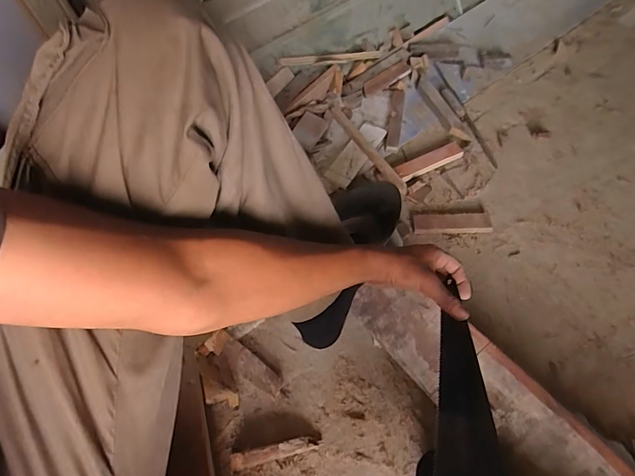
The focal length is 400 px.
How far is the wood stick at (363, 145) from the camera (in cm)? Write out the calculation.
Edge pixels: (330, 106), (406, 194)
Physical span ≈ 25.2 cm
Apparent span = √((406 − 330)² + (194 − 106)²) = 116 px
Depth = focal length × physical span ÷ apparent span = 400 × 25.2 ÷ 116 = 86.9 cm
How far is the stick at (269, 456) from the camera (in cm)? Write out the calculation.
Edge pixels: (230, 463), (320, 441)
Physical span ≈ 14.3 cm
Apparent span = √((320 − 230)² + (463 − 441)²) = 93 px
Depth = focal length × physical span ÷ apparent span = 400 × 14.3 ÷ 93 = 61.5 cm
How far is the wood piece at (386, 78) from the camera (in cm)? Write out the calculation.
Edge pixels: (363, 93), (409, 64)
Physical span ≈ 13.1 cm
Apparent span = √((409 − 363)² + (93 − 64)²) = 54 px
Depth = focal length × physical span ÷ apparent span = 400 × 13.1 ÷ 54 = 97.0 cm
